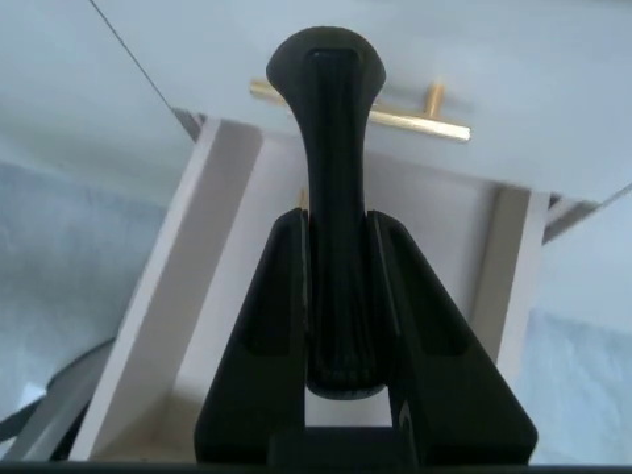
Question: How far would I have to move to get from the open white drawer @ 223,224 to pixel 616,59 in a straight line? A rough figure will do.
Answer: Approximately 434 mm

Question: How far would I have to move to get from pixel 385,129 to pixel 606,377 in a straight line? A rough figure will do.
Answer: Approximately 754 mm

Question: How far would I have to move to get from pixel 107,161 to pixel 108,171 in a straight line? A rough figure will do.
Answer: Approximately 63 mm

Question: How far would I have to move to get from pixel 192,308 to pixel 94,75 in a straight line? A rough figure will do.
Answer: Approximately 282 mm

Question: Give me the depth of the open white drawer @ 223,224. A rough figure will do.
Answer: Approximately 544 mm

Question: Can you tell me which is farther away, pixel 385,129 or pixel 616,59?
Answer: Pixel 385,129

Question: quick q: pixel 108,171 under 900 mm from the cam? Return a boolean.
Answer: True

